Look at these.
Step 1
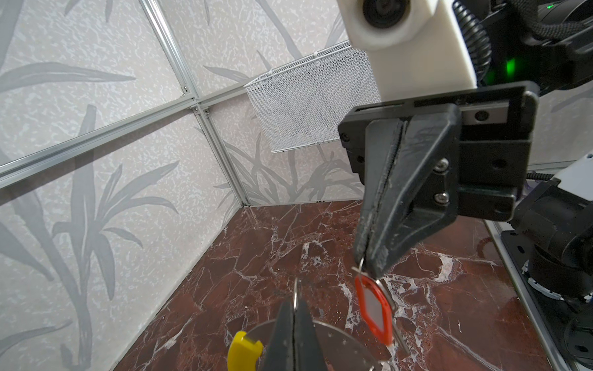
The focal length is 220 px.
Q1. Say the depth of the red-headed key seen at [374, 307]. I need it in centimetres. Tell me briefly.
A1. I'd estimate 10.3 centimeters.

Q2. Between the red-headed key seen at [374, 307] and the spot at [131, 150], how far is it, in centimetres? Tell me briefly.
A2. I'd say 66.1 centimeters.

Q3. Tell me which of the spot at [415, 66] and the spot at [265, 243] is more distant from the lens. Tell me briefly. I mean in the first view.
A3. The spot at [265, 243] is the farther one.

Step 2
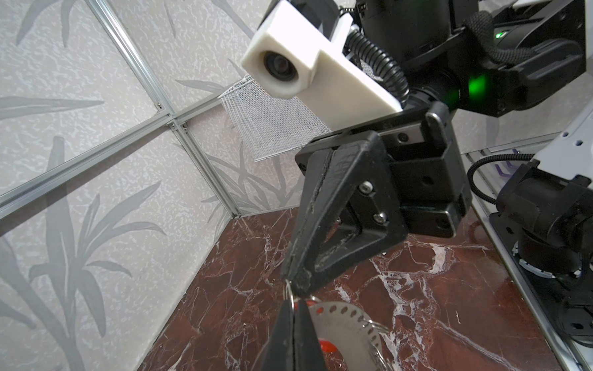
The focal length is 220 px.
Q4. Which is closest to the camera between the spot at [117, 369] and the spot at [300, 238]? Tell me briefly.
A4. Going with the spot at [300, 238].

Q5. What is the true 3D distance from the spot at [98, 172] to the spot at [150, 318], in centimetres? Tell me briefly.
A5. Somewhere around 35.8 centimeters.

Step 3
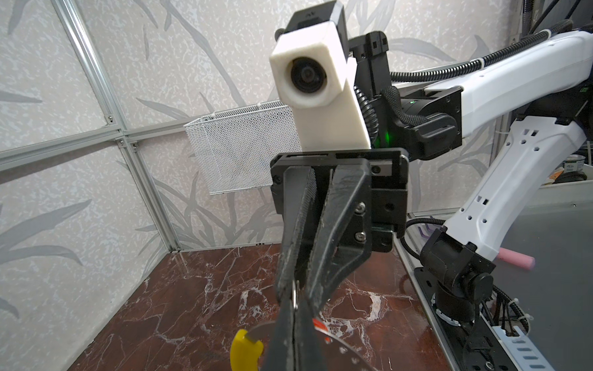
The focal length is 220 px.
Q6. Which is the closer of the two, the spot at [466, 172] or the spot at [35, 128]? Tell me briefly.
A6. Closer: the spot at [35, 128]

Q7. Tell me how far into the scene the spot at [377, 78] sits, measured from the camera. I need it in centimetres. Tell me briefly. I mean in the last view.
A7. Around 21.5 centimeters.

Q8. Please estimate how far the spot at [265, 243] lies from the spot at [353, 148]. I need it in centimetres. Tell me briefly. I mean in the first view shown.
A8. Estimated: 50.5 centimeters.

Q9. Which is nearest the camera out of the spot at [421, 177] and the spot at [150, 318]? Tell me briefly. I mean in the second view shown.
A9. The spot at [421, 177] sits closer.

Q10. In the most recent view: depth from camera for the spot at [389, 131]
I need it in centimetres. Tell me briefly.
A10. 23.6 centimeters, roughly.

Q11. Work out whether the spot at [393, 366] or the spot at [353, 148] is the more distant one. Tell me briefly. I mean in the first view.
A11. The spot at [393, 366] sits farther back.

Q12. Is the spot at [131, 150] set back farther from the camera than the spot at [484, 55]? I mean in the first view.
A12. yes

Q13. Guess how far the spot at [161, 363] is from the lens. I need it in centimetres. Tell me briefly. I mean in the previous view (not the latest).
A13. It's 46.8 centimeters away.

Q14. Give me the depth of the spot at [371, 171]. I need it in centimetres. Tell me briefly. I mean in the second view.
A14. Looks like 12.1 centimeters.

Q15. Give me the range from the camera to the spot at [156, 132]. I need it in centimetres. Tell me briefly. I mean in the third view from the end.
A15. Looks like 62.2 centimeters.

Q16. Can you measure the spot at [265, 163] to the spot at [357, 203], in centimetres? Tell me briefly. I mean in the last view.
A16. About 52.5 centimeters, straight-line.

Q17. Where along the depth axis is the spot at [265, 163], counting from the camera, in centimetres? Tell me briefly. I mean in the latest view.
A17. The depth is 63.7 centimeters.

